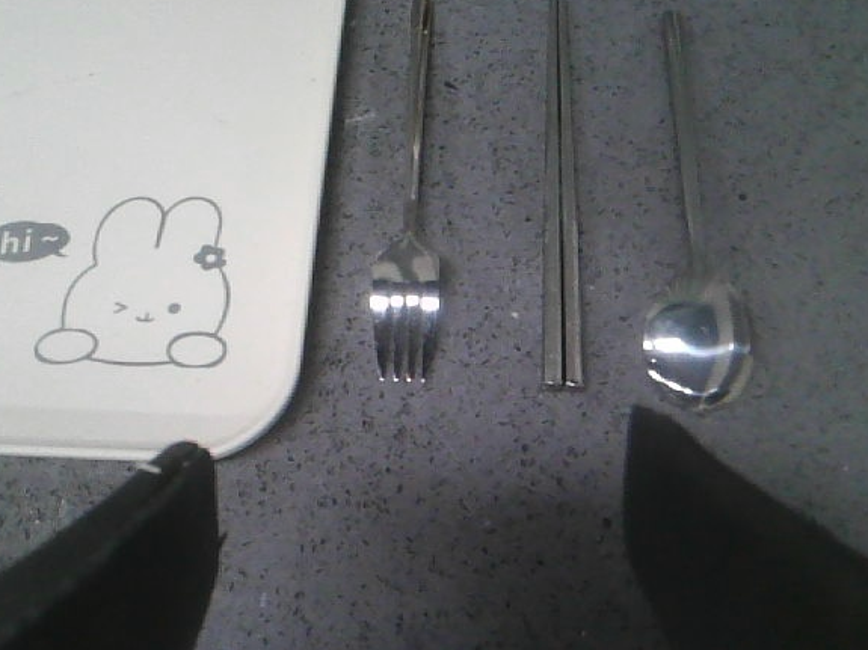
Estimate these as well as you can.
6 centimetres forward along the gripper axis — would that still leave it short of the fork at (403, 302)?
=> Yes.
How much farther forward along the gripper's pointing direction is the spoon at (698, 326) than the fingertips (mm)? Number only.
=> 144
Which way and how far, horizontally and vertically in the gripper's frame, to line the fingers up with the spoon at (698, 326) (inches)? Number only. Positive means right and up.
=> +3.8, -1.4
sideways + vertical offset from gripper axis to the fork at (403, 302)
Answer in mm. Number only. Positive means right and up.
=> -7, -30
